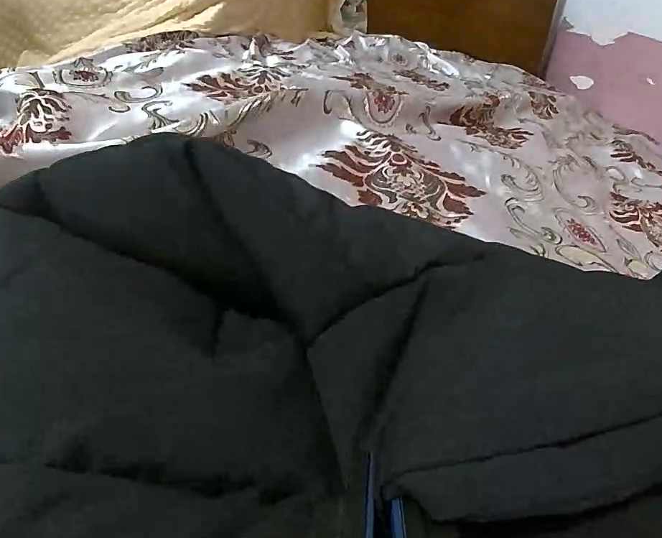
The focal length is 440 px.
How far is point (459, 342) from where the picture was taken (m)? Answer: 0.138
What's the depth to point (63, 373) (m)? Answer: 0.120
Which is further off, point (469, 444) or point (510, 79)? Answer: point (510, 79)
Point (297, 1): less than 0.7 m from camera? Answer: No
